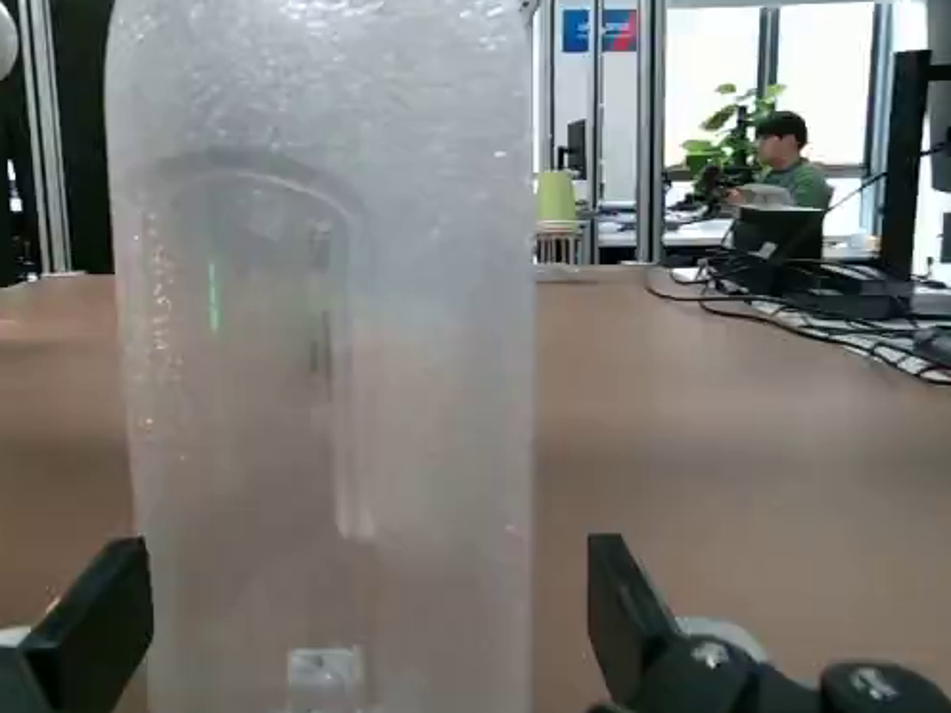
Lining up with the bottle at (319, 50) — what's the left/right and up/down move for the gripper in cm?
Shift it 1 cm left and 10 cm up.
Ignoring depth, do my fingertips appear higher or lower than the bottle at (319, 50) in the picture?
In the picture, the fingertips appear lower than the bottle at (319, 50).
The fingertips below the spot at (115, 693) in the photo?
No.
